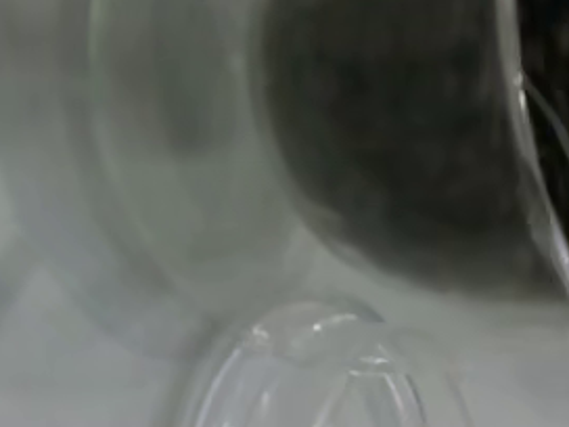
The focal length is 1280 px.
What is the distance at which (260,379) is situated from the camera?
25.3 centimetres

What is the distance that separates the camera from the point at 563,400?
382mm

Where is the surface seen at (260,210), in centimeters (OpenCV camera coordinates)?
(-0.5, -0.1, 25.6)

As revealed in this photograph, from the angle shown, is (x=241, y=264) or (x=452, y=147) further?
(x=241, y=264)

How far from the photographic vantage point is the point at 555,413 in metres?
0.377

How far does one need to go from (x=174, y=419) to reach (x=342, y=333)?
0.059 m

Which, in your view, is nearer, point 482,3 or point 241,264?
point 482,3

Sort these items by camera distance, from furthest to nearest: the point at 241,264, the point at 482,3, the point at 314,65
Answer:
the point at 241,264
the point at 314,65
the point at 482,3

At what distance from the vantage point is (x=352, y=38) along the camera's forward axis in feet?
0.588

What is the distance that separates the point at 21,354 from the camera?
20.1cm

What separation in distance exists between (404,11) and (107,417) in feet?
0.294

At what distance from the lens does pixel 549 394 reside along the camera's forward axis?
0.373 m

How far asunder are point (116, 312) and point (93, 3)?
0.054 meters

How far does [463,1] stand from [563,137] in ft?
0.139

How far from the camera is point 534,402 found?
36.5cm

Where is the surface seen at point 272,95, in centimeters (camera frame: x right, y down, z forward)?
(-0.2, -1.8, 19.9)

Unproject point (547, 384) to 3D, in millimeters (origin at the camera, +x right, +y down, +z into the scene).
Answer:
(75, 49, 374)

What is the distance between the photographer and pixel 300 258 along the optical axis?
0.267m

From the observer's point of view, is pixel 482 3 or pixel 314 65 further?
pixel 314 65

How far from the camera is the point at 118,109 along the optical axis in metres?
0.223

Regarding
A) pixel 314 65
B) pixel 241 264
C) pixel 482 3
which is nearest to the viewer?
pixel 482 3
